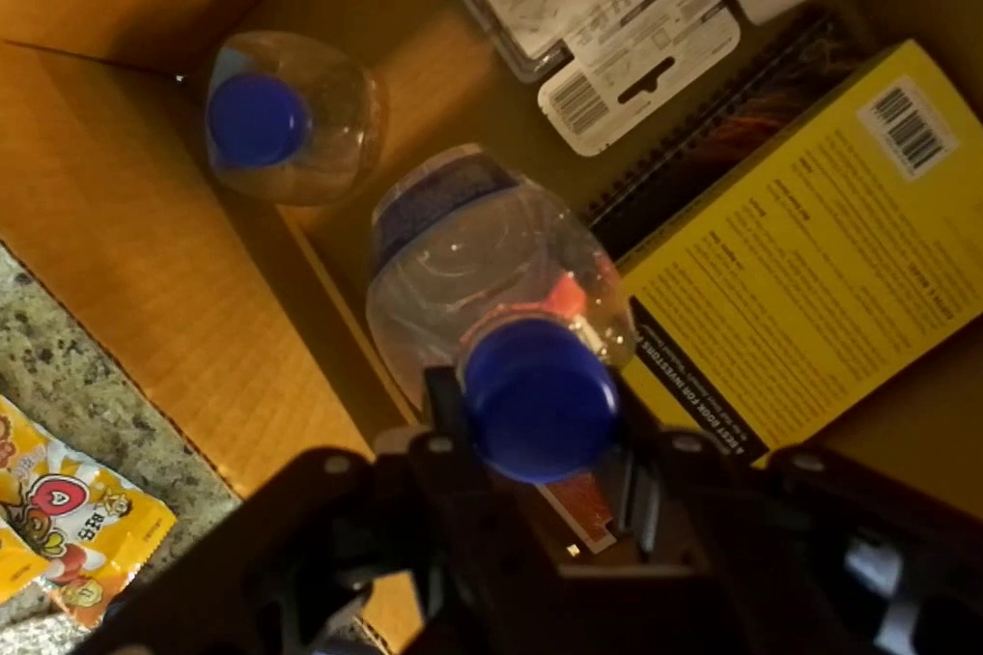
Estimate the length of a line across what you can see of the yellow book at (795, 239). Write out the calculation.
True span ~ 14.0 cm
Edge pixels: (739, 169), (898, 370)
Span in the image = sqrt((898 - 739)**2 + (370 - 169)**2) = 256 px
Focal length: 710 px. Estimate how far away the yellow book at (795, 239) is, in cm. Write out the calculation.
Depth = focal length * true span / span in the image = 710 * 14.0 / 256 = 38.8 cm
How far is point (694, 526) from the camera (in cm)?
9.9
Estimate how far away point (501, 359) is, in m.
0.144
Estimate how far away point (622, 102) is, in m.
0.366
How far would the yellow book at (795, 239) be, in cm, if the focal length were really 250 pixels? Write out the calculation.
Depth = focal length * true span / span in the image = 250 * 14.0 / 256 = 13.7 cm
